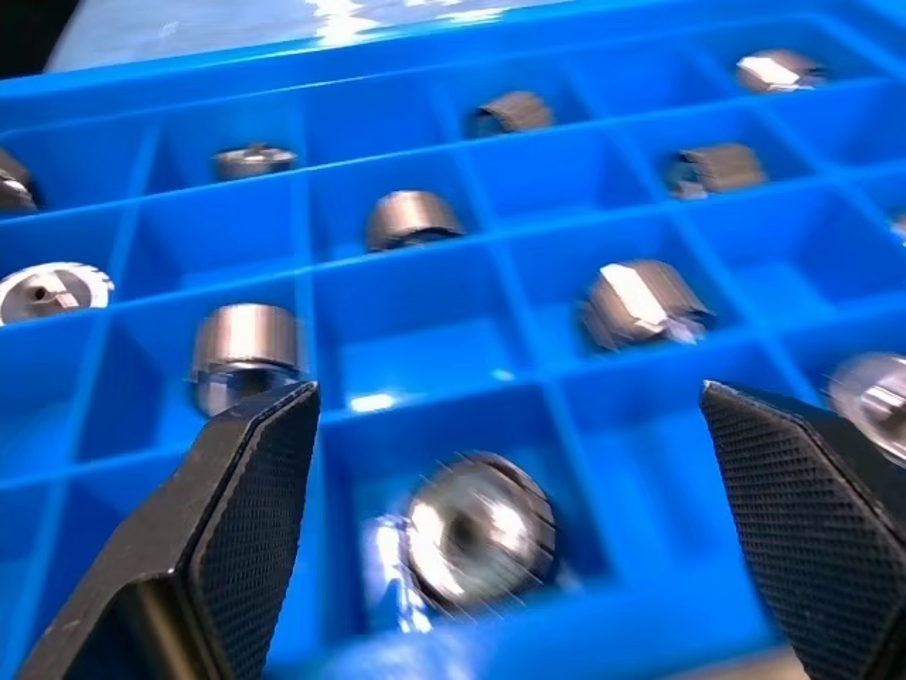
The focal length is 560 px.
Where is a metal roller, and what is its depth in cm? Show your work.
Location: (247, 357)
Edge pixels: (194, 363), (296, 352)
Span in pixels = √((296 - 194)² + (363 - 352)²) = 103 px
True span ≈ 2.6 cm
Depth = focal length · true span / span in pixels = 560 · 2.6 / 103 = 14.1 cm
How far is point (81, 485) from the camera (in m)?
0.121
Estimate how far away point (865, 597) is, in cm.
6.2
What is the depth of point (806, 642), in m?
0.070
